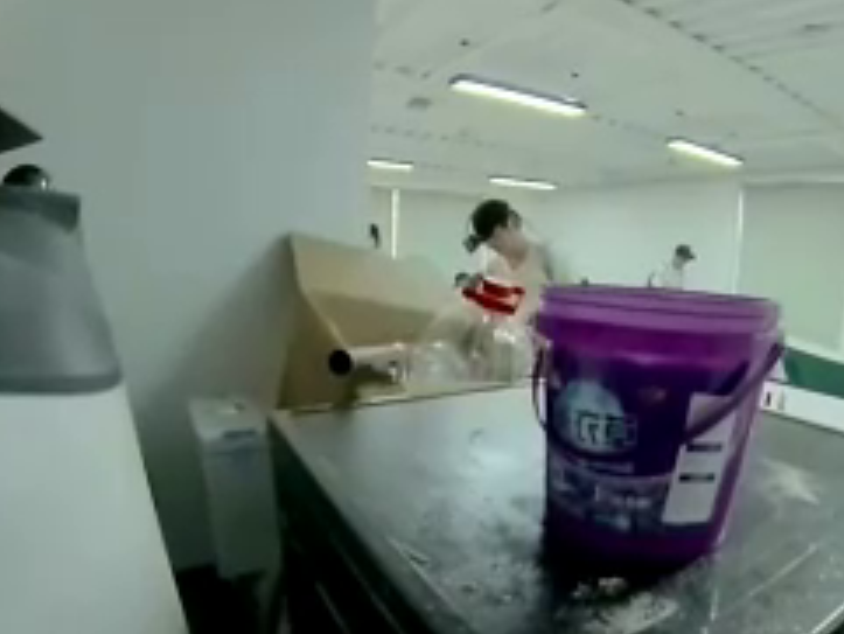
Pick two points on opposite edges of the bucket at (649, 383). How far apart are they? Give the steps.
Actual size ≈ 12.1 cm
Edge pixels: (548, 427), (747, 427)
Apparent size = 747 - 548 = 199 px
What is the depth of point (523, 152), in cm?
521.1
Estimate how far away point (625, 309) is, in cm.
28.1
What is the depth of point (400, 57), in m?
3.47
